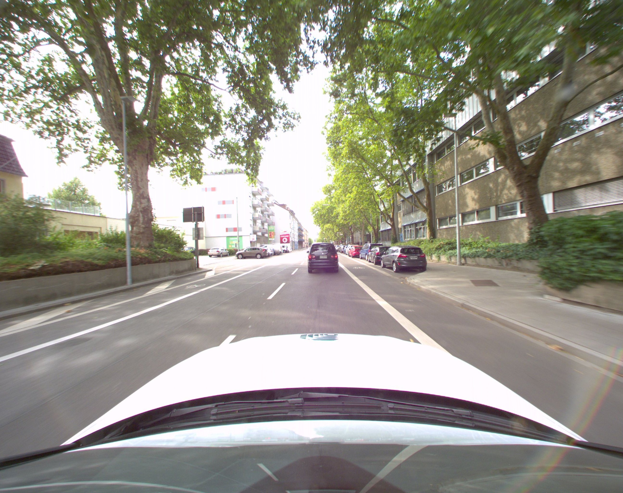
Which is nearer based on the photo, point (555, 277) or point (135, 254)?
point (555, 277)

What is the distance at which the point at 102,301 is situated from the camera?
8.03 meters

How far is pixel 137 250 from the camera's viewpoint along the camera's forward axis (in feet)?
41.1

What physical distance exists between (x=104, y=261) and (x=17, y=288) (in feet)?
10.7

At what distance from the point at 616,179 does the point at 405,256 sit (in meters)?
9.96

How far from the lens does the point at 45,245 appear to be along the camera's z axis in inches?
357

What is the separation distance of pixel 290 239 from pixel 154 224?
59.6 m

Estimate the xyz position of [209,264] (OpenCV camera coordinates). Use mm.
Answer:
(-11115, 1961, 24283)

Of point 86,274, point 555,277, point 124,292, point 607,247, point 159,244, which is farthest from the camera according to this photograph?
point 159,244

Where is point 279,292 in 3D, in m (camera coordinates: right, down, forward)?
(-1.26, 1.61, 8.11)

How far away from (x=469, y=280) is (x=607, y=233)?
442 centimetres

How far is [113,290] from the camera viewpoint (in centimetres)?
990

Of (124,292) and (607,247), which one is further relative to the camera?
(124,292)

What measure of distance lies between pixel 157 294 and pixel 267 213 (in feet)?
190

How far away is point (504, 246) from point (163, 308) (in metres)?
15.3

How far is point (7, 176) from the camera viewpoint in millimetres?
17714

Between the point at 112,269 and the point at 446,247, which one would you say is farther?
the point at 446,247

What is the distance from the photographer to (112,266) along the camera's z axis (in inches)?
411

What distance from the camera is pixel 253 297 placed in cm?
729

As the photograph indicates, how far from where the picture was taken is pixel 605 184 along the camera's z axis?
36.7 ft

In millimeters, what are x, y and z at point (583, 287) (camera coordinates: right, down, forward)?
(5345, 838, 4661)

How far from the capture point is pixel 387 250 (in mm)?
14861

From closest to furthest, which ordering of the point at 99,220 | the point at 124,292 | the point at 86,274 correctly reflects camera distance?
the point at 86,274, the point at 124,292, the point at 99,220
